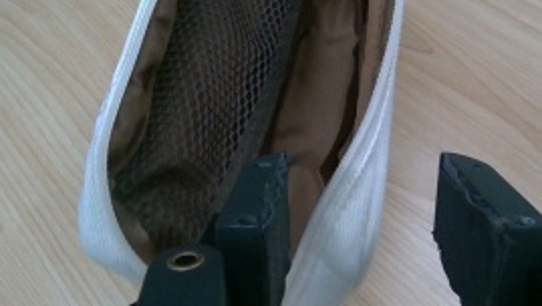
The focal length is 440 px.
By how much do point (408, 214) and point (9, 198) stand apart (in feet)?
0.752

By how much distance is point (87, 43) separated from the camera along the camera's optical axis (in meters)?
0.319

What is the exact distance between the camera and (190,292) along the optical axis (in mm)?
64

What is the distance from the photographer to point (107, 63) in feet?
0.999

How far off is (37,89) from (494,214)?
311 mm

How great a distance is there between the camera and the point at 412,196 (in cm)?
21.0

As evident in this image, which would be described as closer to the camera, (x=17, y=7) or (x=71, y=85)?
(x=71, y=85)

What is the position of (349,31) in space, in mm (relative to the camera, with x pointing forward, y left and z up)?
(261, -48, 73)

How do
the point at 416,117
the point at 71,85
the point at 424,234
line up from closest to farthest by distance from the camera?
1. the point at 424,234
2. the point at 416,117
3. the point at 71,85

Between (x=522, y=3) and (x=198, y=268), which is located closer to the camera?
(x=198, y=268)

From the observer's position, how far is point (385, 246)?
20.3cm

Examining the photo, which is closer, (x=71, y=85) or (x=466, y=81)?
(x=466, y=81)

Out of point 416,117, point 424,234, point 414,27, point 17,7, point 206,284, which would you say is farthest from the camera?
point 17,7

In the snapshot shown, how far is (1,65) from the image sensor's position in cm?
33.0

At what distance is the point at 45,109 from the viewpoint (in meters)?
0.301

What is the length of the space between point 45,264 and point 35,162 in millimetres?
68

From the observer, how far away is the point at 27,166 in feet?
0.930

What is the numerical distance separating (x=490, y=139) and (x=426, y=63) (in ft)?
0.192

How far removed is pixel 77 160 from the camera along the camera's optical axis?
10.84 inches

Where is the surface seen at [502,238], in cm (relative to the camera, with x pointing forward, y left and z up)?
(6.5, -3.7, -1.4)

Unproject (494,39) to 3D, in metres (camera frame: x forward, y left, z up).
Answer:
(0.236, -0.127, 0.065)

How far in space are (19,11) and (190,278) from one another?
35.7 centimetres
